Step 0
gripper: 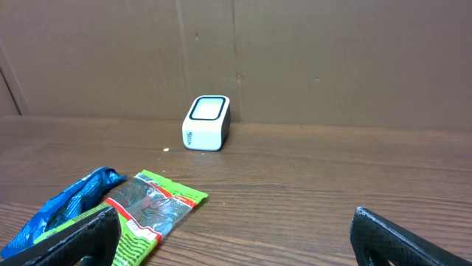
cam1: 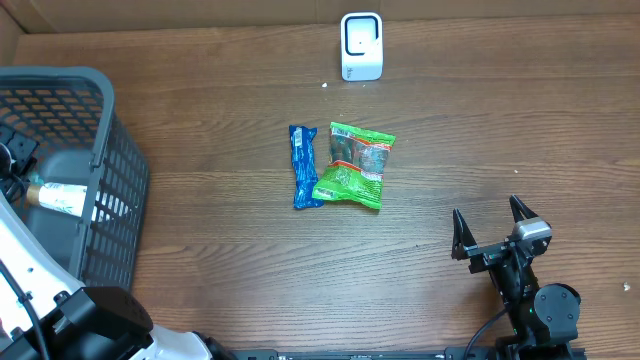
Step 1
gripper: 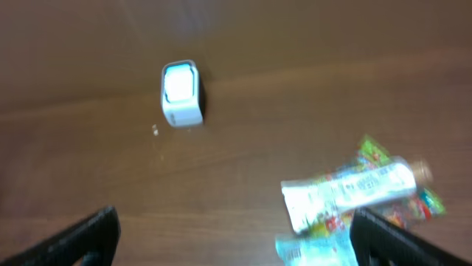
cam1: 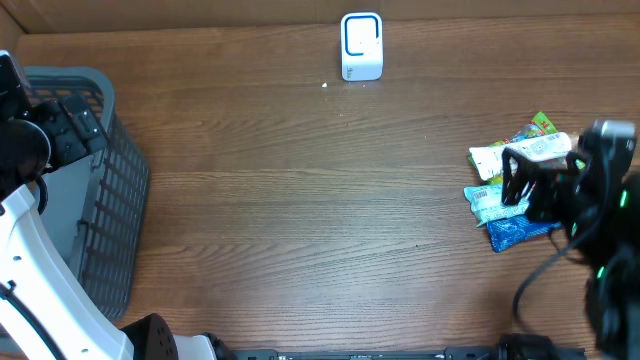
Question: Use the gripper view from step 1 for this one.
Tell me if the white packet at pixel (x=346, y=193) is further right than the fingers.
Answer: yes

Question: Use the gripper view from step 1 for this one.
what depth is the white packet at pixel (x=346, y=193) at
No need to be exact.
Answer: The depth of the white packet at pixel (x=346, y=193) is 36 centimeters.

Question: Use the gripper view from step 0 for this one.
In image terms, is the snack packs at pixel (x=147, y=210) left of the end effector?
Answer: yes

